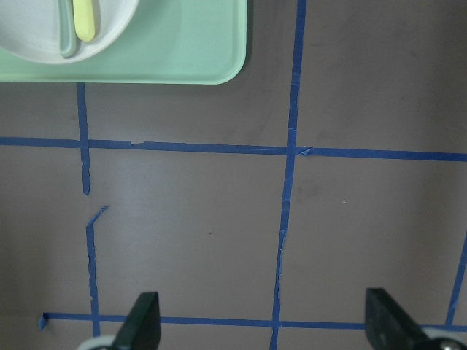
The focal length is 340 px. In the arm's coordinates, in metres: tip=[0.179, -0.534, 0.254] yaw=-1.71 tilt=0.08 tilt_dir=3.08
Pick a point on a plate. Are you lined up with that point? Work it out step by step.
Plate: at (28, 21)
Where the gripper would land: (245, 185)
Error right in the picture ≈ -0.233 m
Error up in the picture ≈ 0.191 m
Picture right, in the arm's axes = (cos(yaw), sin(yaw)) = (cos(-1.71), sin(-1.71)) = (-0.139, -0.990)
Picture up, in the arm's axes = (-sin(yaw), cos(yaw)) = (0.990, -0.139)
Move = error right * picture right + error up * picture up = -0.233 * (-0.139, -0.990) + 0.191 * (0.990, -0.139) = (0.221, 0.204) m
Goal = tip + move = (0.179, -0.534) + (0.221, 0.204) = (0.400, -0.330) m
Length of the move = sqrt(0.221^2 + 0.204^2) = 0.301 m
Lined up (within 0.02 m)? 0.301 >= 0.02, so no
